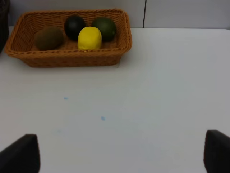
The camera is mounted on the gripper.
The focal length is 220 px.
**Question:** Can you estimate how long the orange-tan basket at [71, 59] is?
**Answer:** around 29.0 cm

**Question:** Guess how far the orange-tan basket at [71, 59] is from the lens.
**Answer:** around 50.5 cm

